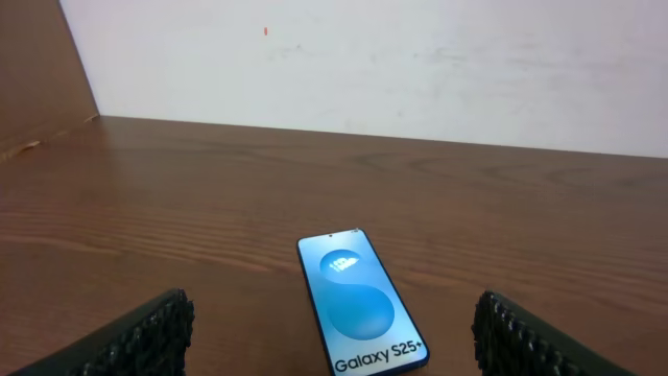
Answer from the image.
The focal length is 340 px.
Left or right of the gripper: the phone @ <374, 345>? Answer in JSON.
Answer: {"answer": "right"}
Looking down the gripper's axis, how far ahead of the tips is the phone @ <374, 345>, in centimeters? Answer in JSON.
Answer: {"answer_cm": 10.7}
